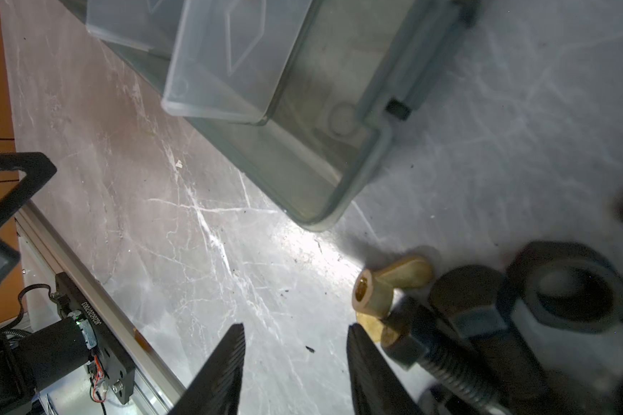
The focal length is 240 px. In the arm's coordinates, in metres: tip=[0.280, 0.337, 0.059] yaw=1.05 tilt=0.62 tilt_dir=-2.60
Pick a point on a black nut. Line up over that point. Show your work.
Black nut: at (572, 289)
Spot straight below the gripper: (334, 285)
Gap right in the picture ≈ 0.085 m
Gap up in the picture ≈ 0.025 m
Picture right, in the arm's axes = (cos(yaw), sin(yaw)) = (cos(1.05), sin(1.05)) = (0.498, 0.867)
Picture up, in the arm's axes = (-sin(yaw), cos(yaw)) = (-0.867, 0.498)
Move = gap right × picture right + gap up × picture up = 0.085 × (0.498, 0.867) + 0.025 × (-0.867, 0.498) = (0.021, 0.086) m
New position = tip + move = (0.280, 0.337) + (0.021, 0.086) = (0.301, 0.423) m
Length of the move = √(0.021² + 0.086²) = 0.089 m
Already lined up (within 0.02 m)? 0.089 ≥ 0.02, so no
